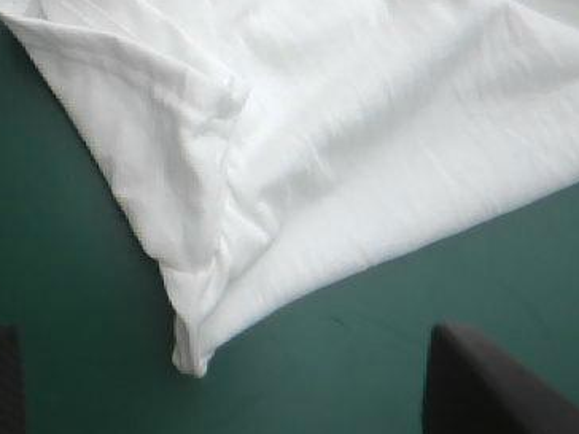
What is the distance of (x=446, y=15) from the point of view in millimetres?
328

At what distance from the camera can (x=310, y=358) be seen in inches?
12.24

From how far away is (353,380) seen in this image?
0.313 meters

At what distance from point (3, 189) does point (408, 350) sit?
0.555ft

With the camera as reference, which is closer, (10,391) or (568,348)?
(10,391)

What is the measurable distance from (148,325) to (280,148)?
0.085 m

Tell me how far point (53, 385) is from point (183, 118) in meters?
0.112

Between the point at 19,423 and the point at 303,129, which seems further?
the point at 303,129

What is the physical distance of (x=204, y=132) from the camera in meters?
0.273

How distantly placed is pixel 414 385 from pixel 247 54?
0.482 feet

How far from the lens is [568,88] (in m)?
0.337

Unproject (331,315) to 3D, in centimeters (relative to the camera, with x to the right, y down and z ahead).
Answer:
(1.6, 3.9, 31.4)

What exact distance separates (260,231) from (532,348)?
120mm

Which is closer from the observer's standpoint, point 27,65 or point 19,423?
point 19,423

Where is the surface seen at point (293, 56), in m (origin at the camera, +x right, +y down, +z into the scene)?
(0.002, -0.065, 0.317)

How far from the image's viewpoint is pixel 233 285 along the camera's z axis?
0.296 m

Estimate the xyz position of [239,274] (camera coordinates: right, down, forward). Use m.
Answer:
(-0.019, 0.022, 0.296)

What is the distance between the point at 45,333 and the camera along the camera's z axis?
293 millimetres

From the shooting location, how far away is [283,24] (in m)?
0.318

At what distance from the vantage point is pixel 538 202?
1.095 ft

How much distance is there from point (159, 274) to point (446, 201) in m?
0.118
